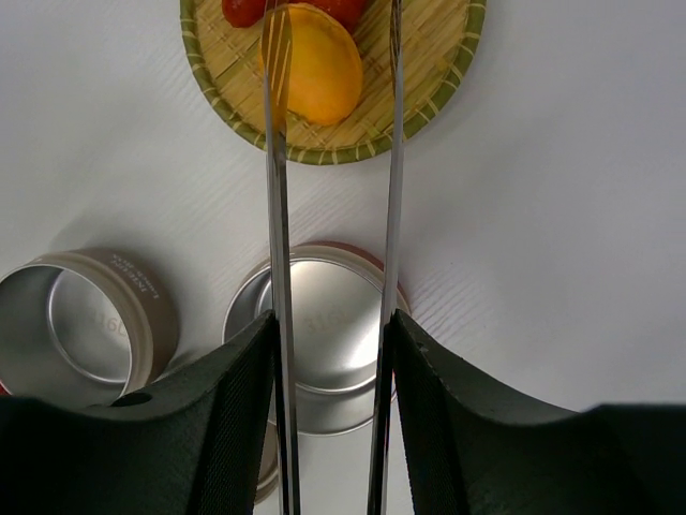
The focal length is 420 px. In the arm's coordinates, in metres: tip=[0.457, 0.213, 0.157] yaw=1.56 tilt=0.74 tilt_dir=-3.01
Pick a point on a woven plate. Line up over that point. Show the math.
Woven plate: pixel (442, 29)
Where the gripper would land: (353, 276)
Error right in the picture ~ 0.047 m
Error up in the picture ~ 0.138 m
Picture right, in the arm's axes = (cos(yaw), sin(yaw)) = (cos(1.56), sin(1.56)) = (0.011, 1.000)
Picture up, in the arm's axes = (-sin(yaw), cos(yaw)) = (-1.000, 0.011)
Move = error right * picture right + error up * picture up = 0.047 * (0.011, 1.000) + 0.138 * (-1.000, 0.011) = (-0.137, 0.049) m
New position = tip + move = (0.457, 0.213) + (-0.137, 0.049) = (0.320, 0.262) m
Distance to move = sqrt((-0.137)**2 + 0.049**2) = 0.145 m
Lined up already (within 0.02 m)? 0.145 >= 0.02, so no
